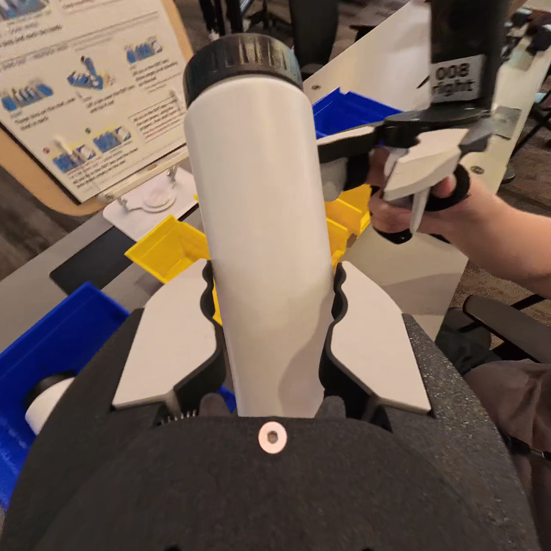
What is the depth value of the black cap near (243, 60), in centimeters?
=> Looks like 9.9 centimeters.
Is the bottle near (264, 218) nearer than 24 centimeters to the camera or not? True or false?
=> True
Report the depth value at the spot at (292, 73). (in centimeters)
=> Approximately 10.9 centimeters.
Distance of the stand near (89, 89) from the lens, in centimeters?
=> 34.0 centimeters or so.
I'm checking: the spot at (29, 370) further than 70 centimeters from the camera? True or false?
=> False
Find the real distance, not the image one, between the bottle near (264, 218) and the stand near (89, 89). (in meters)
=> My estimate is 0.434 meters.
